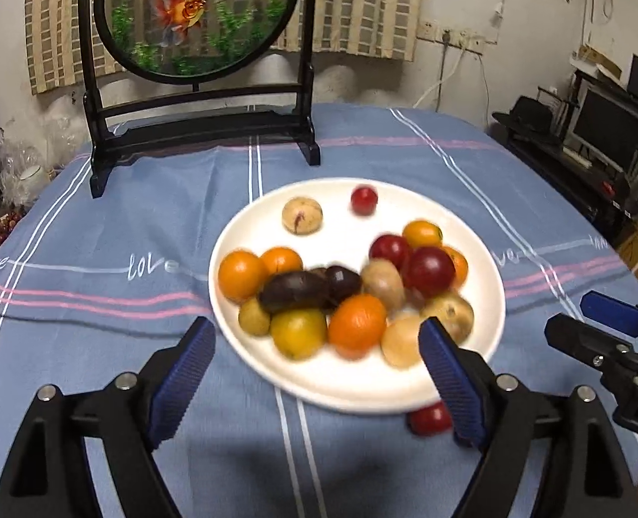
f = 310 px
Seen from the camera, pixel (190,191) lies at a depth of 36 cm.
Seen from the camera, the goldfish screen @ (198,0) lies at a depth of 28 cm.
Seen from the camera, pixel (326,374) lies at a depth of 21 cm.
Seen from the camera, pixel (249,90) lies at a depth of 40 cm.
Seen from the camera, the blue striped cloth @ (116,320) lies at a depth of 22 cm.
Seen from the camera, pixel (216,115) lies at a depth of 42 cm.
